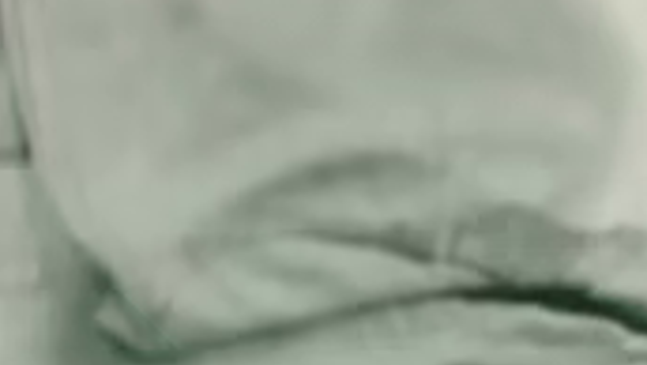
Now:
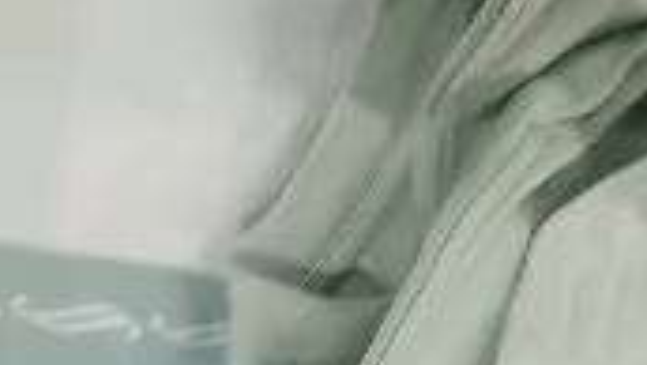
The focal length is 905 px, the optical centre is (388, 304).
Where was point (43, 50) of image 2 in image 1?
out of view
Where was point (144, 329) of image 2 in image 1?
out of view
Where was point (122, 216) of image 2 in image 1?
out of view
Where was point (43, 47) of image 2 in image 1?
out of view
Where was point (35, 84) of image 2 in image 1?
out of view
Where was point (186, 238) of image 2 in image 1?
out of view
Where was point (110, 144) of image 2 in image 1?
out of view
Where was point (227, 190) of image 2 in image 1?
out of view
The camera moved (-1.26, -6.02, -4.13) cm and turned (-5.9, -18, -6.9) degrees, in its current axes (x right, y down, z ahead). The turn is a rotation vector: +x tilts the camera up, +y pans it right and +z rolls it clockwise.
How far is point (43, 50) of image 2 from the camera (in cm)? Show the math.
In image 1: out of view, so can't triangulate
Depth by eye ≈ 21.8 cm
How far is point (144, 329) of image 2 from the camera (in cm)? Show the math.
In image 1: out of view, so can't triangulate
Depth by eye ≈ 25.8 cm
